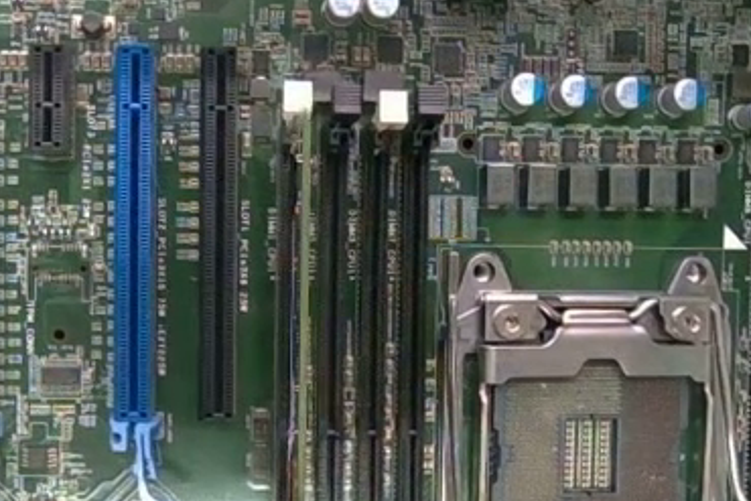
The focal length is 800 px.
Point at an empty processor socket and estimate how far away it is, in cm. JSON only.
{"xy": [591, 447], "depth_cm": 20.5}
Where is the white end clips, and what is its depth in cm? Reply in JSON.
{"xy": [299, 100], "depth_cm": 18.3}
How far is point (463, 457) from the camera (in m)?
0.205
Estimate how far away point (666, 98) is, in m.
0.201
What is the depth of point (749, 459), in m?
0.208
